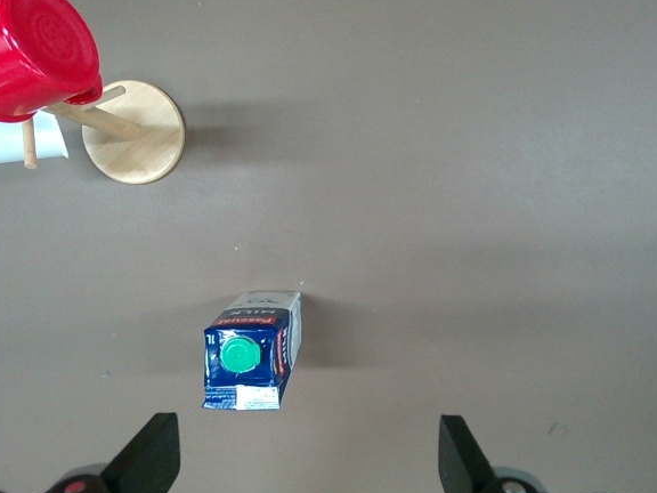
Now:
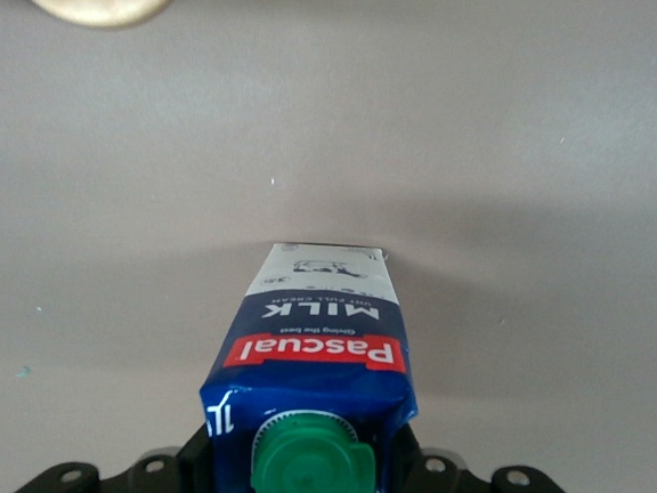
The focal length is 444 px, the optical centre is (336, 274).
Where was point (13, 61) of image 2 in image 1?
[98, 204]
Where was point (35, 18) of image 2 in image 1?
[109, 183]
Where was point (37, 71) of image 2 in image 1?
[110, 208]
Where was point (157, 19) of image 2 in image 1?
[169, 176]
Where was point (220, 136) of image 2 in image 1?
[206, 229]
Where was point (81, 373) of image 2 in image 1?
[139, 371]
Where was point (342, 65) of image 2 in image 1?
[265, 186]
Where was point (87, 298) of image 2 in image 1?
[140, 325]
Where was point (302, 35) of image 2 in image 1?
[243, 174]
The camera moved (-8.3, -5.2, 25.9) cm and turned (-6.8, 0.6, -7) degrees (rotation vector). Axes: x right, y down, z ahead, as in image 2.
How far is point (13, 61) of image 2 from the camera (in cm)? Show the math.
In image 1: (98, 204)
Lens distortion: small
Corrected for the turn = (98, 204) rotated by (6.8, -0.6, 7) degrees = (99, 118)
Parallax in x = 99 - 13 = 86 px
Pixels from centre = 99 - 336 = -237 px
Depth = (focal length * move right - pixels from centre * move ahead) / parallax = (444 * (-8.3) - (-237) * 25.9) / 86 = (-3685.2 - (-6138.3)) / 86 = 2453.1 / 86 = 28.5 cm
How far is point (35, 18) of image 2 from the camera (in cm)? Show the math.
In image 1: (109, 183)
Lens distortion: small
Corrected for the turn = (109, 183) rotated by (6.8, -0.6, 7) degrees = (111, 97)
Parallax in y = 97 - 18 = 79 px
Pixels from centre = 97 - 274 = -177 px
Depth = (focal length * move down - pixels from centre * move ahead) / parallax = (444 * (-5.2) - (-177) * 25.9) / 79 = (-2308.8 - (-4584.3)) / 79 = 2275.5 / 79 = 28.8 cm
